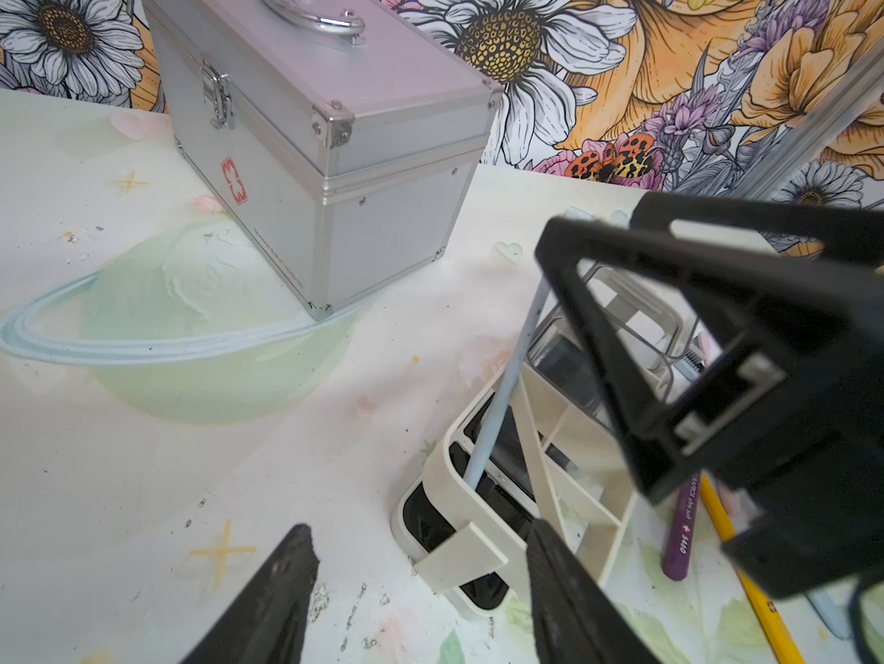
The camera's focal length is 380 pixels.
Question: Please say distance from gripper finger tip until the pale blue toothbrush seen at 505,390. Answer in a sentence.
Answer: The gap is 100mm.

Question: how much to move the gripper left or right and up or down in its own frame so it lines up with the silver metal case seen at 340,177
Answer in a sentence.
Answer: To center the silver metal case seen at 340,177 on the tool axis, the gripper moves 49mm left and 61mm up.

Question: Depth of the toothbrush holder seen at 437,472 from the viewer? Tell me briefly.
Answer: Around 171mm.

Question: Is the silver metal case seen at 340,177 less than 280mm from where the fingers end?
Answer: Yes

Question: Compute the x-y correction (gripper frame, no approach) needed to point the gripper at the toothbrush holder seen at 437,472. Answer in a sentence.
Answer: It's 6mm right and 42mm down in the gripper's frame.

